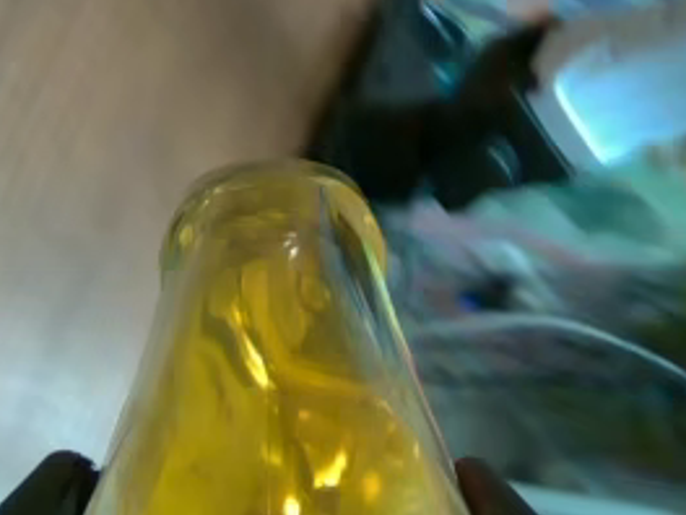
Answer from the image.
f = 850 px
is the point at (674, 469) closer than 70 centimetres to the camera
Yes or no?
no
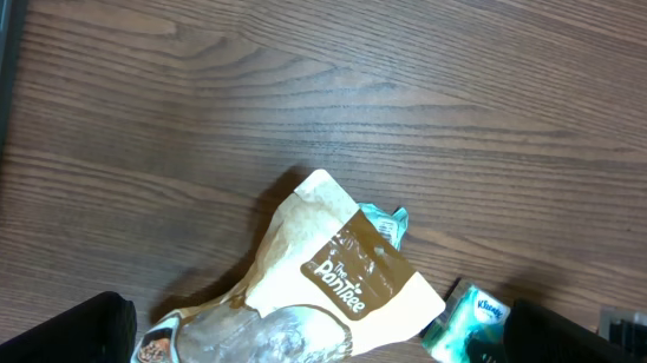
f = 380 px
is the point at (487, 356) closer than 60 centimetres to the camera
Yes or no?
yes
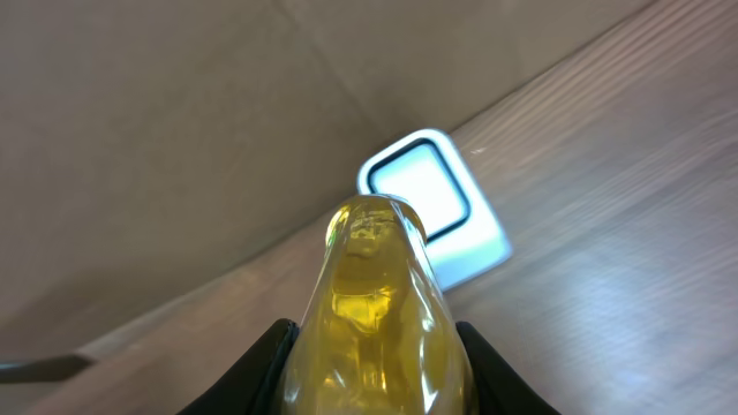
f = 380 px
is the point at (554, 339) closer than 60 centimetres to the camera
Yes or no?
yes
